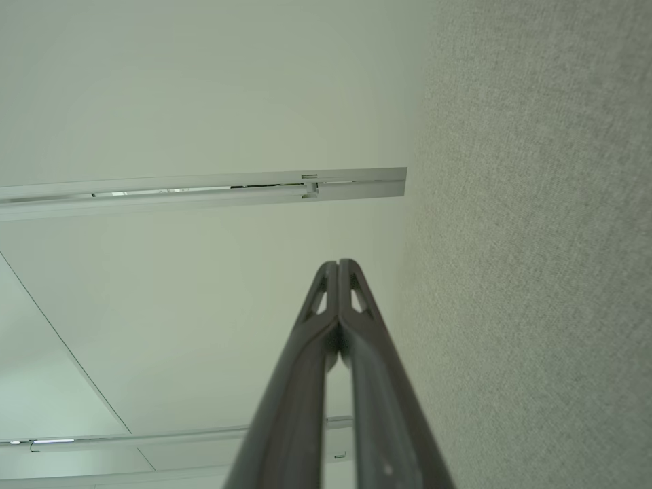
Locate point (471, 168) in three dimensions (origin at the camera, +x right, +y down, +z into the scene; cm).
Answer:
(10.3, -5.4, 23.8)

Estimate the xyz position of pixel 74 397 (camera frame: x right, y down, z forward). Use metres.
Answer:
(-0.801, 0.488, 1.045)

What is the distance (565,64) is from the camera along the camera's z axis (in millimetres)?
149

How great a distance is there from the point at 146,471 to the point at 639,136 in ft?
5.688

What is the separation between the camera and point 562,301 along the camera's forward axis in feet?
0.532

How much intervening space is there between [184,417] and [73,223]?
0.797 m

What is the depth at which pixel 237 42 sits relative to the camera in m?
0.588

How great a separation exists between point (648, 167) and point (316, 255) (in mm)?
747

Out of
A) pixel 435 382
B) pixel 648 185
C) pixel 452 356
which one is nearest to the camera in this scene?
pixel 648 185

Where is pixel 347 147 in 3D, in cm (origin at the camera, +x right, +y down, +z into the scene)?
(4.5, -20.6, 71.2)

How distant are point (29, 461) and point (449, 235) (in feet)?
5.789

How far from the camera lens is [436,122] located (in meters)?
0.301

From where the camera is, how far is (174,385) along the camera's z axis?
107.4cm

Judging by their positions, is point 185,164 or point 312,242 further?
point 312,242

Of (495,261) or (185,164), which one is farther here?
(185,164)

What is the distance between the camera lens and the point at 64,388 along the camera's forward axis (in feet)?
3.338

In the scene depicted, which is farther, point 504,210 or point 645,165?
point 504,210

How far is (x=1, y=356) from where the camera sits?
917mm

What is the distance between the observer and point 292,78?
63.0 centimetres

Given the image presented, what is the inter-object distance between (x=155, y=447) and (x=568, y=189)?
151.4 cm

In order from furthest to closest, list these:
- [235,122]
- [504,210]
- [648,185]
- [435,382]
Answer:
[235,122], [435,382], [504,210], [648,185]

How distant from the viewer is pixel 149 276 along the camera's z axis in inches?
32.41

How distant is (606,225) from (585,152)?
0.033 meters
